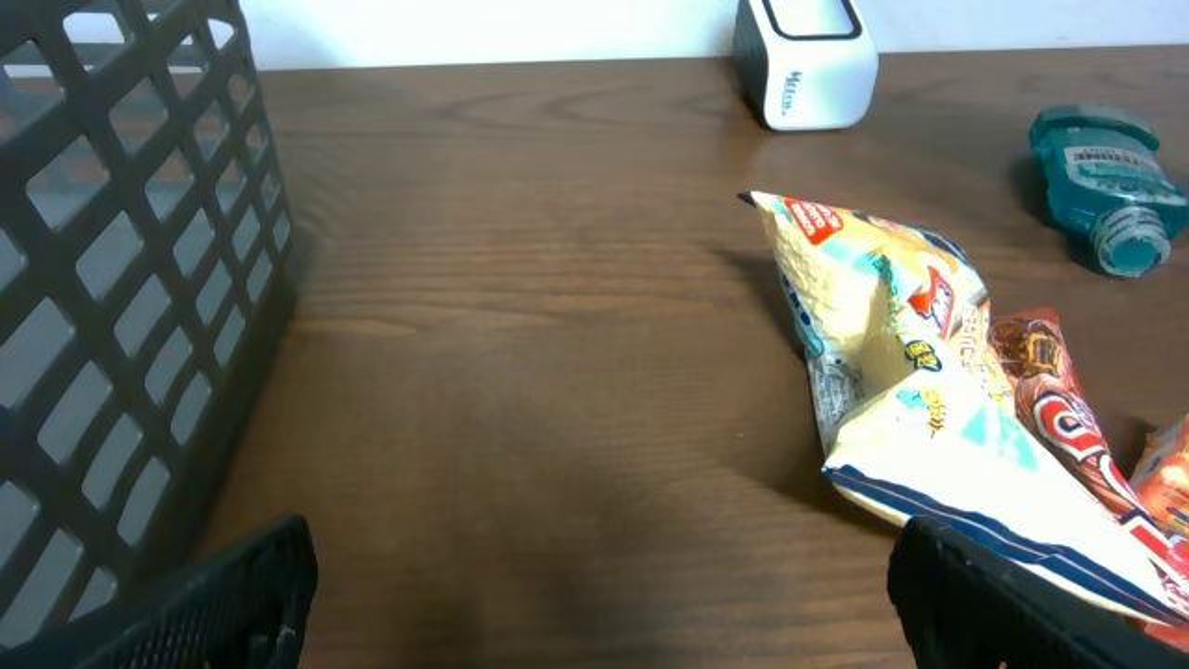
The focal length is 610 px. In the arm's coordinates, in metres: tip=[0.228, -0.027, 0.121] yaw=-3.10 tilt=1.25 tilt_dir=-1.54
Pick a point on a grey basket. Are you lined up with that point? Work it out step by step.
Grey basket: at (101, 363)
Spot straight below the gripper: below the image
Offset right in the image ≈ -0.131 m
Offset up in the image ≈ 0.064 m
Image right, in the arm's axes = (cos(yaw), sin(yaw)) = (cos(-3.10), sin(-3.10)) = (-0.999, -0.042)
Image up, in the arm's axes = (-sin(yaw), cos(yaw)) = (0.042, -0.999)
Move = offset right × image right + offset up × image up = -0.131 × (-0.999, -0.042) + 0.064 × (0.042, -0.999) = (0.134, -0.058) m
Target = tip + move = (0.228, -0.027) + (0.134, -0.058) = (0.362, -0.085) m
Length of the move = √(0.134² + (-0.058)²) = 0.146 m
Lined up (within 0.02 m)? 0.146 ≥ 0.02, so no
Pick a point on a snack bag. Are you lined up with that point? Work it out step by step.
Snack bag: at (935, 454)
Spot straight below the gripper: below the image
Offset right in the image ≈ 0.106 m
Offset up in the image ≈ 0.062 m
Image right, in the arm's axes = (cos(yaw), sin(yaw)) = (cos(-3.10), sin(-3.10)) = (-0.999, -0.042)
Image up, in the arm's axes = (-sin(yaw), cos(yaw)) = (0.042, -0.999)
Move = offset right × image right + offset up × image up = 0.106 × (-0.999, -0.042) + 0.062 × (0.042, -0.999) = (-0.103, -0.066) m
Target = tip + move = (0.228, -0.027) + (-0.103, -0.066) = (0.125, -0.093) m
Length of the move = √((-0.103)² + (-0.066)²) = 0.122 m
Lined up (within 0.02 m)? 0.122 ≥ 0.02, so no
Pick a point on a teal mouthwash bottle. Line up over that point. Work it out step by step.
Teal mouthwash bottle: at (1117, 203)
Spot straight below the gripper: below the image
Offset right in the image ≈ 0.312 m
Offset up in the image ≈ 0.267 m
Image right, in the arm's axes = (cos(yaw), sin(yaw)) = (cos(-3.10), sin(-3.10)) = (-0.999, -0.042)
Image up, in the arm's axes = (-sin(yaw), cos(yaw)) = (0.042, -0.999)
Move = offset right × image right + offset up × image up = 0.312 × (-0.999, -0.042) + 0.267 × (0.042, -0.999) = (-0.300, -0.280) m
Target = tip + move = (0.228, -0.027) + (-0.300, -0.280) = (-0.072, -0.307) m
Length of the move = √((-0.300)² + (-0.280)²) = 0.410 m
Lined up before moving (within 0.02 m)? 0.410 ≥ 0.02, so no
